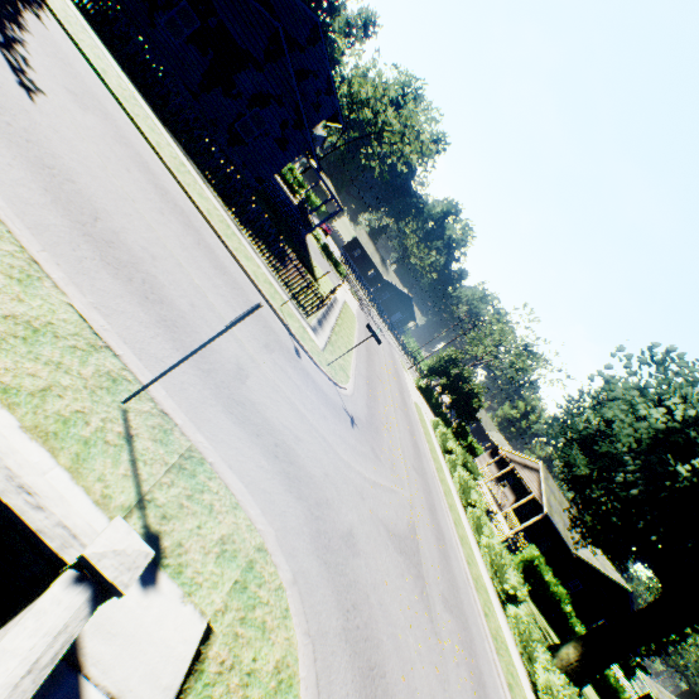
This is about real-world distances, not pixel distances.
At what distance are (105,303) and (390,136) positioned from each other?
2363 inches

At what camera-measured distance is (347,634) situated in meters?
6.96

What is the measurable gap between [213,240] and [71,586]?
12194mm

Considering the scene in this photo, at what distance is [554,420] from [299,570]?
26.1m

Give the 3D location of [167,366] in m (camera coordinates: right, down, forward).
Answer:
(-3.13, 0.30, 7.16)

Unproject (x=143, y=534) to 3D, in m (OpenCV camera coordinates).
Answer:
(-2.30, 2.07, 4.65)

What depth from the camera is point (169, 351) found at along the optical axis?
750 cm

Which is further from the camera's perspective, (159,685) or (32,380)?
(32,380)

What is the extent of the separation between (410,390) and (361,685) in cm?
3540

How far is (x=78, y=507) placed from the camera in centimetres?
421

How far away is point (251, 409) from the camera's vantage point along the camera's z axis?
29.1 feet

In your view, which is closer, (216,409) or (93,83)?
(216,409)

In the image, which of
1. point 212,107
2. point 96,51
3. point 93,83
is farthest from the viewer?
point 212,107

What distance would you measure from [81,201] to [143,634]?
24.5 feet

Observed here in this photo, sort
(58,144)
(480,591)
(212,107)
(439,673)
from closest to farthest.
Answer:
(58,144) < (439,673) < (480,591) < (212,107)

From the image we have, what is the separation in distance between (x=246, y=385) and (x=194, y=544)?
450 cm

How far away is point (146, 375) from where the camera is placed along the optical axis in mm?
6558

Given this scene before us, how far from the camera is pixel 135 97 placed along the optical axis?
15.3m

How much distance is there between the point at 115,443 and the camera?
5074 millimetres

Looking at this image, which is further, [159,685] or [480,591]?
[480,591]

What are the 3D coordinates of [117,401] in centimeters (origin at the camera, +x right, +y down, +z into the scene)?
(-305, 70, 552)

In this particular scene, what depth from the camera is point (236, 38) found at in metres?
20.2

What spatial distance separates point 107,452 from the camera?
4901 mm
